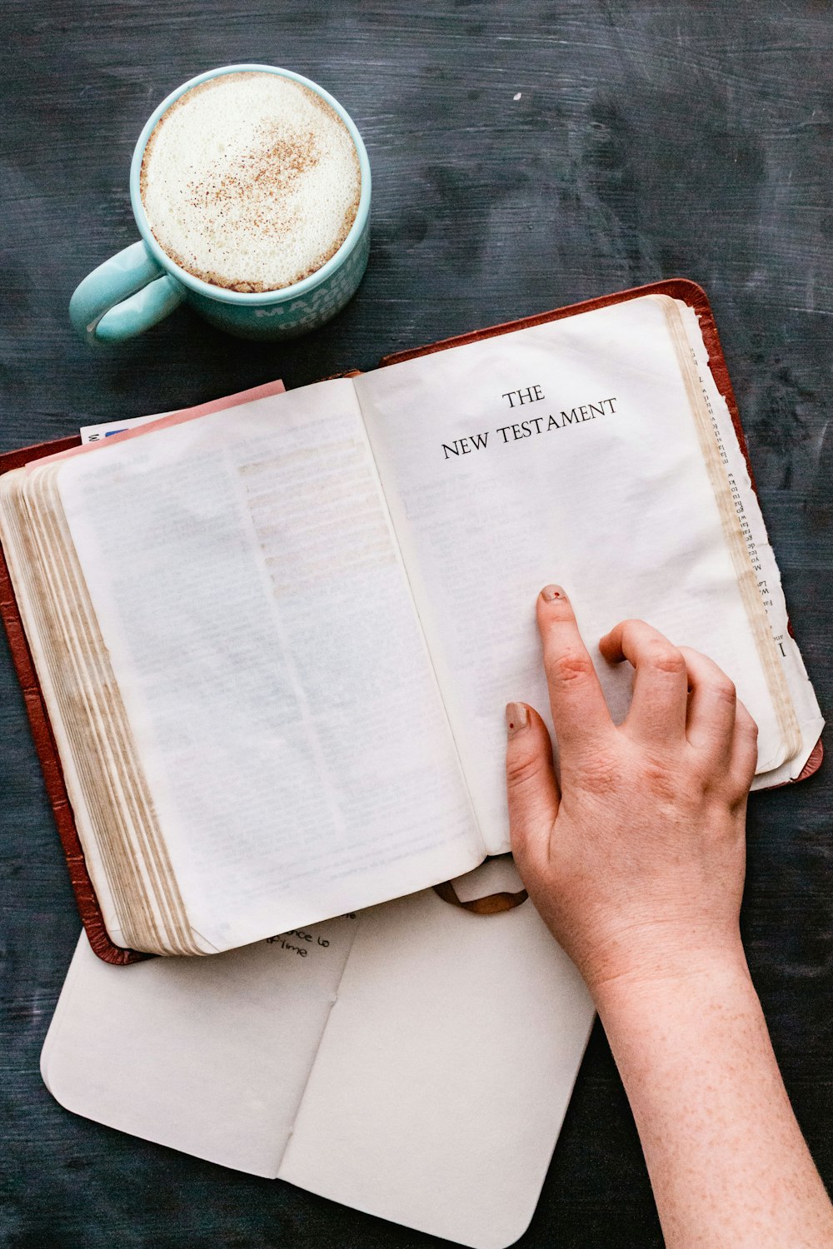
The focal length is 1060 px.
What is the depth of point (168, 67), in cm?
46.8
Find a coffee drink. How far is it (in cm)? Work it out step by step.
Pixel: (250, 180)
Edges: (242, 70), (257, 290)
Size in the image = √((257 − 242)² + (290 − 70)²) = 221 px
Real size ≈ 8.1 cm
Distance from the camera = focal length × real size / size in the image = 1060 × 8.1 / 221 = 38.9 cm
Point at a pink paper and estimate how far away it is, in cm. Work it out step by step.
Pixel: (172, 419)
Edges: (25, 466), (282, 384)
Size in the image = √((282 − 25)² + (466 − 384)²) = 270 px
Real size ≈ 11.5 cm
Distance from the camera = focal length × real size / size in the image = 1060 × 11.5 / 270 = 45.1 cm
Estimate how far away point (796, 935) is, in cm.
48.1
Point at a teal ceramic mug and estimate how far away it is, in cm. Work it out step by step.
Pixel: (227, 310)
Edges: (70, 312), (367, 217)
Size in the image = √((367 − 70)² + (312 − 217)²) = 312 px
Real size ≈ 11.9 cm
Distance from the camera = focal length × real size / size in the image = 1060 × 11.9 / 312 = 40.4 cm
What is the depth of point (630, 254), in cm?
47.7
